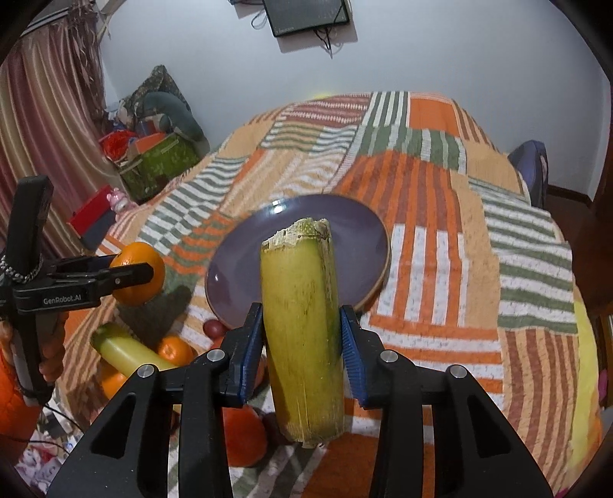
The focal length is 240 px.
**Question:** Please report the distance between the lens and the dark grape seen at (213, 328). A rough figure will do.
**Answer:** Approximately 8 in.

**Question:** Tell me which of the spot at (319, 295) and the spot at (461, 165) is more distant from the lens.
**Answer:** The spot at (461, 165).

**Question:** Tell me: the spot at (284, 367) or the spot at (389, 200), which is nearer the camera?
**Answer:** The spot at (284, 367).

